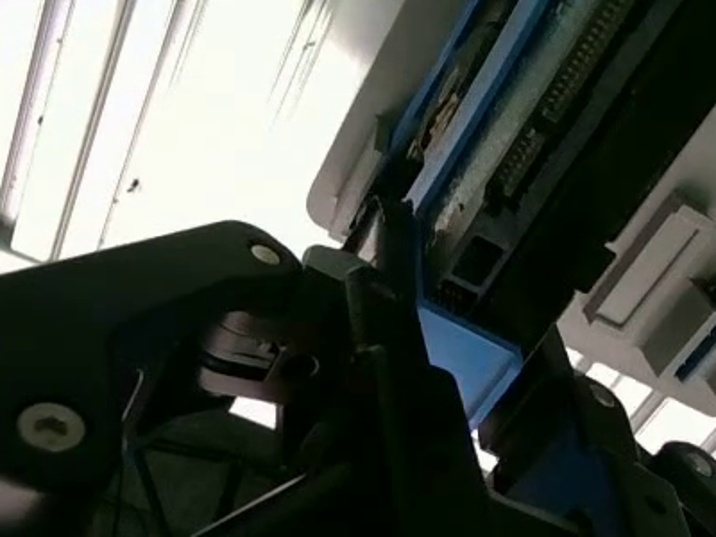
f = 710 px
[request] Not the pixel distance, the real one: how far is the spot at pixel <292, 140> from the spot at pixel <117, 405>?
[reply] 20.6 cm
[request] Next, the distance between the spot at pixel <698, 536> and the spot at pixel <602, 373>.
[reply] 20.8 cm
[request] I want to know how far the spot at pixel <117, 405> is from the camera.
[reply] 7.2 cm
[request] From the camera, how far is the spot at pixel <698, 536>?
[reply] 10.2 cm
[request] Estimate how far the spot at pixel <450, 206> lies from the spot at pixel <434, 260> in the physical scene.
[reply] 1.1 cm
